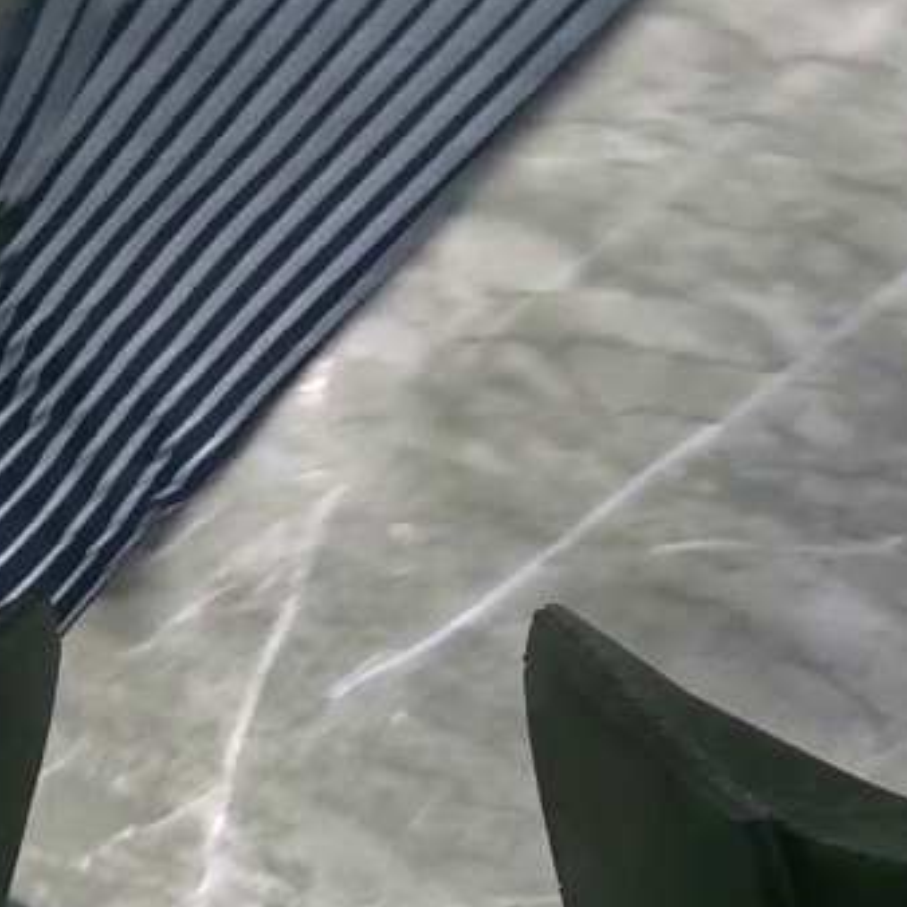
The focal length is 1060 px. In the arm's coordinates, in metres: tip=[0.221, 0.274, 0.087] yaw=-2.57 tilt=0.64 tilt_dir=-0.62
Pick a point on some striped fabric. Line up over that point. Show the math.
Striped fabric: at (275, 52)
Going straight down, the gripper lands at: (397, 485)
Offset right in the picture ~ -0.024 m
Offset up in the picture ~ 0.084 m
Picture right, in the arm's axes = (cos(yaw), sin(yaw)) = (cos(-2.57), sin(-2.57)) = (-0.841, -0.541)
Picture up, in the arm's axes = (-sin(yaw), cos(yaw)) = (0.541, -0.841)
Move = offset right * picture right + offset up * picture up = -0.024 * (-0.841, -0.541) + 0.084 * (0.541, -0.841) = (0.066, -0.058) m
New position = tip + move = (0.221, 0.274) + (0.066, -0.058) = (0.287, 0.216) m
Length of the move = sqrt(0.066**2 + (-0.058)**2) = 0.088 m
Lined up before moving (within 0.02 m)? 0.088 >= 0.02, so no
